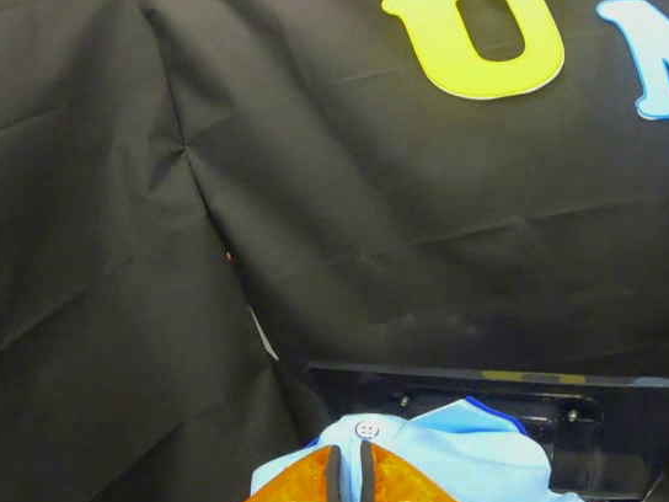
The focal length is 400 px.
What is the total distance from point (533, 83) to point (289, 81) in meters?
0.447

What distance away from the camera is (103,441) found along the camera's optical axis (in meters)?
0.522

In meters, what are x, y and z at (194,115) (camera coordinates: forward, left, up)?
(0.728, 0.286, 0.321)

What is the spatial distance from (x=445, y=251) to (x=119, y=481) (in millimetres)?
802

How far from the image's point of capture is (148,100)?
0.668m

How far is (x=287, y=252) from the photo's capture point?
782 mm

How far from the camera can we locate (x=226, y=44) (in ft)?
2.136

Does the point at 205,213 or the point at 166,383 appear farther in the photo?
the point at 205,213

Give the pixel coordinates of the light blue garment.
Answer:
[477, 478]

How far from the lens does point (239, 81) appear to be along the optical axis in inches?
26.68

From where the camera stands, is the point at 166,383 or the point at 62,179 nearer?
the point at 62,179

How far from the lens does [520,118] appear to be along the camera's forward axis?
62.2 centimetres

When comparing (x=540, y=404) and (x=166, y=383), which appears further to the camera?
(x=166, y=383)

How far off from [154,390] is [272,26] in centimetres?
80.3

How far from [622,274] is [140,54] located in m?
1.097

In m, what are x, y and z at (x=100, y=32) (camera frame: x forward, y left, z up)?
(0.565, 0.480, 0.519)

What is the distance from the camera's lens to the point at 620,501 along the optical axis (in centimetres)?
23.5

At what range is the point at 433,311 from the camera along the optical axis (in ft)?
2.550
